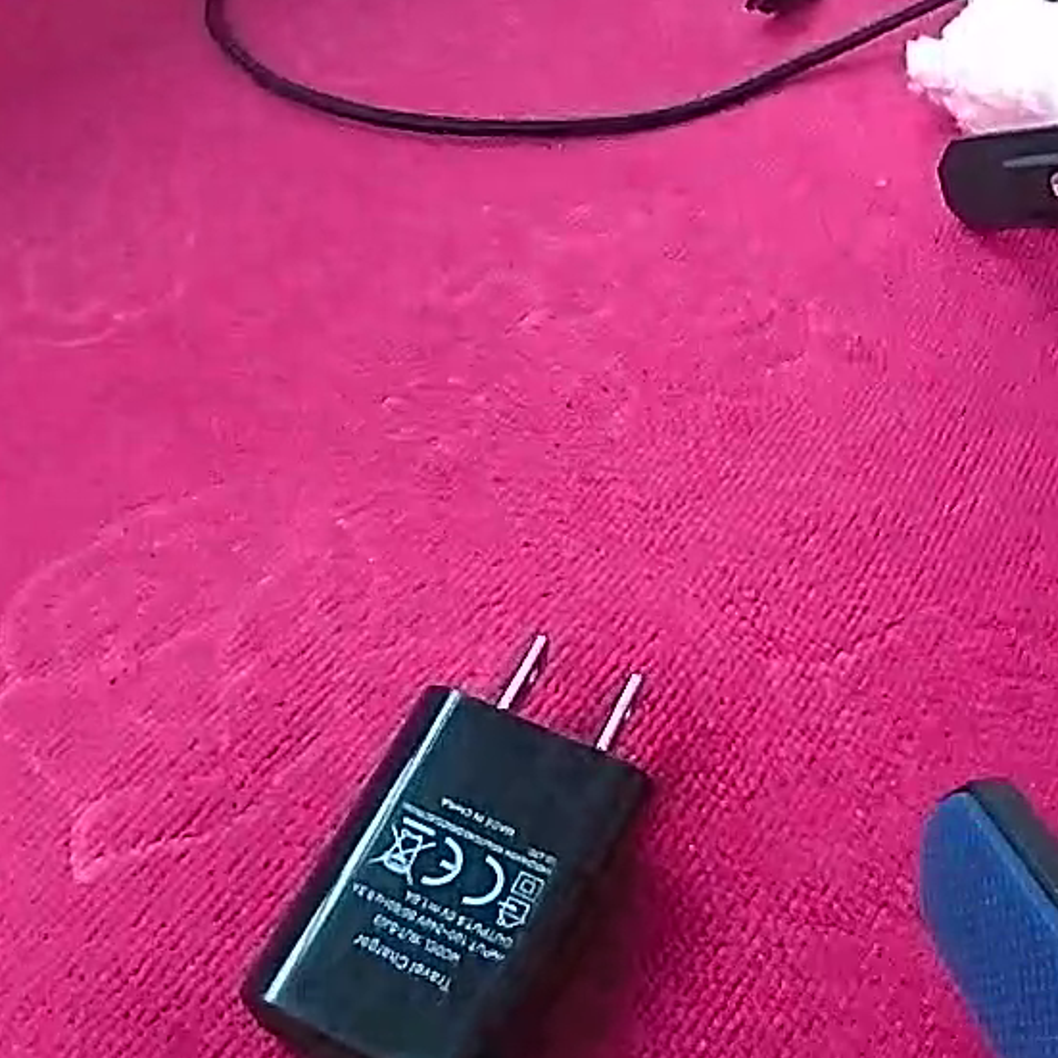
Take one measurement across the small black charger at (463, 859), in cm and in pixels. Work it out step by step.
Real span ≈ 2.7 cm
Edge pixels: (360, 802), (578, 923)
Span in the image = sqrt((578 - 360)^2 + (923 - 802)^2) = 249 px
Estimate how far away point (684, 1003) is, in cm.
12.7
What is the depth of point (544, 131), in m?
0.242
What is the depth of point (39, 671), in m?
0.161
